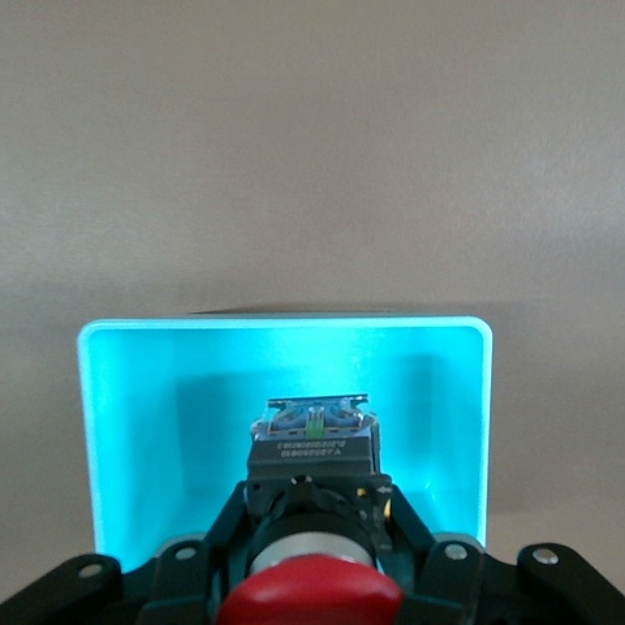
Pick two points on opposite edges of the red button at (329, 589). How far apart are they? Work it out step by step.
Actual size ≈ 3.0 cm
Endpoints: (236, 589), (400, 589)
Size in pixels = 400 - 236 = 164 px
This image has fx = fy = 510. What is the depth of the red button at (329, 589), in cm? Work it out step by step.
Distance from the camera = focal length · actual size / size in pixels = 510 · 3.0 / 164 = 9.3 cm
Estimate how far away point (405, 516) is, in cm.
13.3
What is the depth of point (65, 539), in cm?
25.5
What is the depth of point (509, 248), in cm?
24.4
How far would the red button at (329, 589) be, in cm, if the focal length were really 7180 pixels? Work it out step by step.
Distance from the camera = focal length · actual size / size in pixels = 7180 · 3.0 / 164 = 131.3 cm
